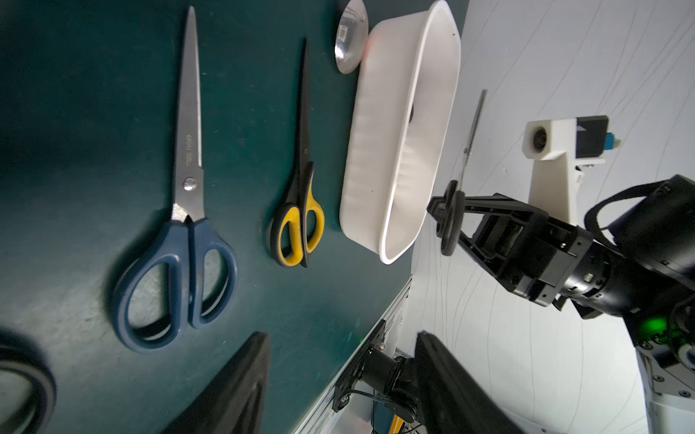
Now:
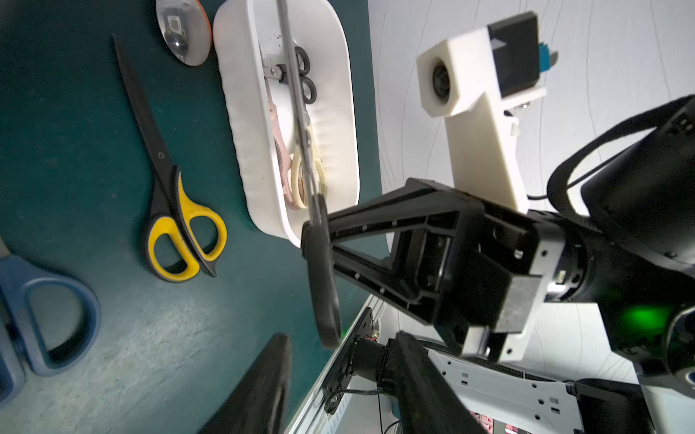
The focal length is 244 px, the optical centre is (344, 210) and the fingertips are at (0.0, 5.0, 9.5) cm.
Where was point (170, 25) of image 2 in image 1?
[339, 33]
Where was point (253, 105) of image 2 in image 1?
[388, 125]
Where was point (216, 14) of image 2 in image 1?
[371, 30]
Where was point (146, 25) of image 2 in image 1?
[327, 31]
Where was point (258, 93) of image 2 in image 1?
[400, 119]
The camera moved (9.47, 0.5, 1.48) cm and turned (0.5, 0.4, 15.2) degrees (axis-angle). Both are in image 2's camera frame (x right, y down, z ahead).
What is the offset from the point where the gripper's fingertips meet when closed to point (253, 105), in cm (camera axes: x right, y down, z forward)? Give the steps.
Match in image 1: (388, 125)
Lens distortion: small
With the camera's turn undone = (388, 125) rotated by (-0.5, -0.4, -15.2) degrees = (363, 119)
Parallax in x = 363 - 253 = 110 px
Pixels from centre = 363 - 344 = 19 px
Depth = (focal length * move right - pixels from centre * move ahead) / parallax = (244 * 9.47 - 19 * 1.48) / 110 = (2310.68 - 28.12) / 110 = 2282.56 / 110 = 20.8 cm
Right of the camera ≈ -7.7 cm
Down from the camera ≈ -8.4 cm
From the fingertips = (right, down, depth) - fingertips = (-7.7, -8.4, 20.8) - (0.0, 5.0, 9.5) = (-7.7, -13.4, 11.3) cm
Between the fingers? no
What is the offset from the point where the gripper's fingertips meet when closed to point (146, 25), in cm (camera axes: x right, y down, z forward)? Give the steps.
Match in image 1: (327, 31)
Lens distortion: small
With the camera's turn undone = (327, 31) rotated by (-0.5, -0.4, -15.2) degrees = (280, 45)
Parallax in x = 280 - 146 = 134 px
Pixels from centre = 280 - 344 = -64 px
Depth = (focal length * move right - pixels from centre * move ahead) / parallax = (244 * 9.47 - (-64) * 1.48) / 134 = (2310.68 - (-94.72)) / 134 = 2405.4 / 134 = 18.0 cm
Right of the camera ≈ -14.7 cm
Down from the camera ≈ -12.9 cm
From the fingertips = (right, down, depth) - fingertips = (-14.7, -12.9, 18.0) - (0.0, 5.0, 9.5) = (-14.7, -17.9, 8.5) cm
Between the fingers? no
